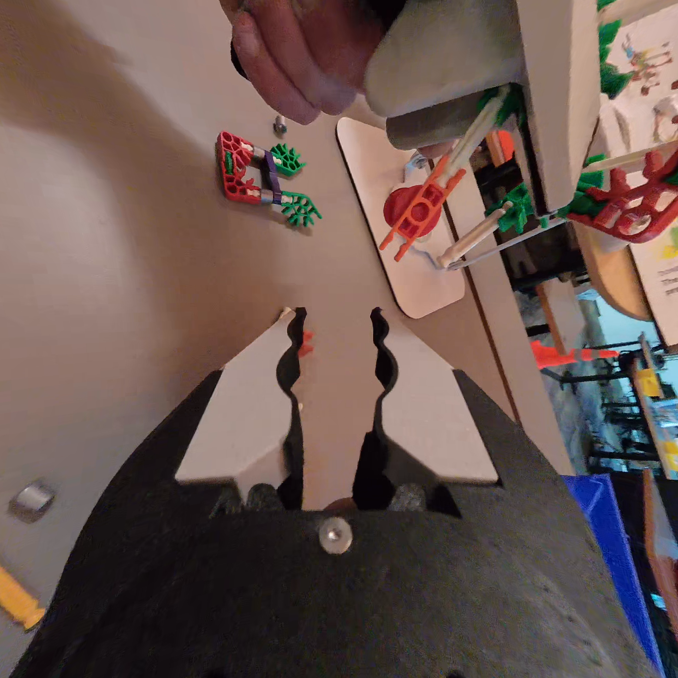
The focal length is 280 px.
(1) How far away does the spot at pixel (519, 161) sit from the point where this was shot? Answer in centimeters. Return JSON.
Solution: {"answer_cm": 10.3}
(2) camera to the spot at pixel (498, 60) distance pls
Answer in centimeters. Return JSON.
Solution: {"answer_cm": 7.9}
(3) From this vantage point, how far off is the spot at pixel (140, 416)? Answer in centimeters. Return JSON.
Solution: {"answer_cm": 14.1}
(4) What's the range from the camera to the spot at pixel (673, 602)? Answer in centimeters. Return JSON.
Solution: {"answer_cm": 136.8}
(5) Out of the spot at pixel (133, 318) and the spot at pixel (628, 140), which is closer in? Return JSON.
Solution: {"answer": "spot at pixel (133, 318)"}
